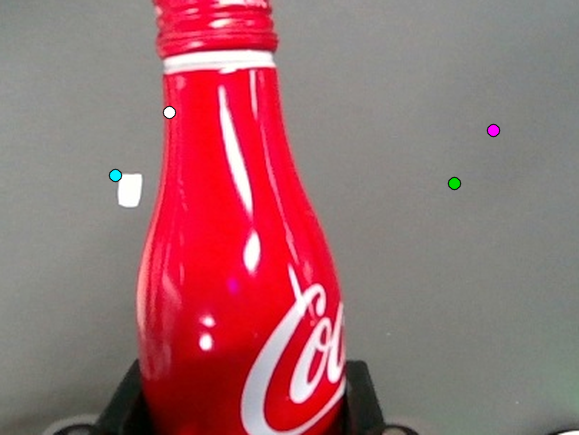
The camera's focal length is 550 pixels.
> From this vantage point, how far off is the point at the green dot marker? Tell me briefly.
0.533 m from the camera.
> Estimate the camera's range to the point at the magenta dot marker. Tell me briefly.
The camera is 0.524 m from the point at the magenta dot marker.
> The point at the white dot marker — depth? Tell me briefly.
Around 0.122 m.
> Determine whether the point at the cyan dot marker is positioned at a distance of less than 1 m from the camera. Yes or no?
Yes.
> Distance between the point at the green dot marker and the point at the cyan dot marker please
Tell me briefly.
0.316 m or so.
